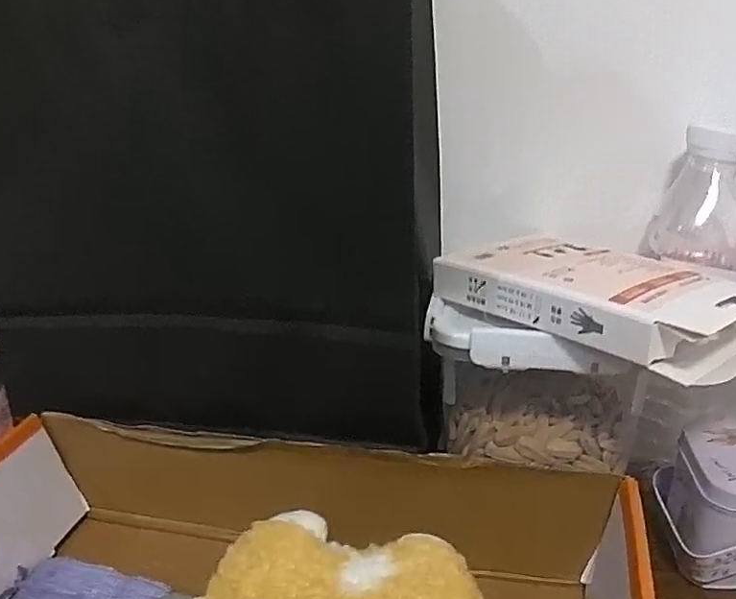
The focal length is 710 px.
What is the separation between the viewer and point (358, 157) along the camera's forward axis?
30.7 cm

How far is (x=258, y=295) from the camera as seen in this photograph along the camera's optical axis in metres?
0.34

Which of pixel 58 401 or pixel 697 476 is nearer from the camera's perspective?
pixel 697 476

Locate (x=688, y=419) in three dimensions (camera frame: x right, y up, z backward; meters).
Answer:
(0.182, -0.062, -0.371)

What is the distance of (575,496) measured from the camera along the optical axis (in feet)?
1.03

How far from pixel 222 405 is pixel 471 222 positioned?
18.5 centimetres

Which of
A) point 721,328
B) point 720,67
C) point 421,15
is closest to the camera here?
point 721,328

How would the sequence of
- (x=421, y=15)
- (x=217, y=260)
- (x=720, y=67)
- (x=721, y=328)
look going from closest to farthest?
(x=721, y=328) → (x=421, y=15) → (x=217, y=260) → (x=720, y=67)

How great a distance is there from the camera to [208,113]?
0.32m

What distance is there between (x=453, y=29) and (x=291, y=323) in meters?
0.20

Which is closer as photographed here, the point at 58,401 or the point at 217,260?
the point at 217,260

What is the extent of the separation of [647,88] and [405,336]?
0.694 feet

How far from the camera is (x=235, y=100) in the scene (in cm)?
31.5

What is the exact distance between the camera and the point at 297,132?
1.021 feet

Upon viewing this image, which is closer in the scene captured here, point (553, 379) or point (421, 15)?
point (421, 15)

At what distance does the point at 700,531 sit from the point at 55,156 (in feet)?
1.25

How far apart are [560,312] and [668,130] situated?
6.33 inches

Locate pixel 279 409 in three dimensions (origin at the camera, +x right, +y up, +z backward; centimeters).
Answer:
(-4.5, -5.5, -35.8)

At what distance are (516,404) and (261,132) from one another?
0.18 metres

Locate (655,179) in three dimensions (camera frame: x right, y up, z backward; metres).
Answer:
(0.170, 0.078, -0.401)

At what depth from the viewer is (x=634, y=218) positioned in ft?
1.35

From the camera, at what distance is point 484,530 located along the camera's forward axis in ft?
1.08

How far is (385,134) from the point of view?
300 mm
